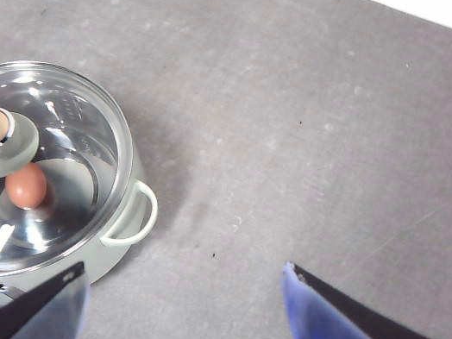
Distance from the claw tips to the egg at (27, 185) is estimated at 34.2 cm.
Projected onto the approach axis, the distance from the fingertips to the seated lid at (76, 163) comes to 37.5 cm.
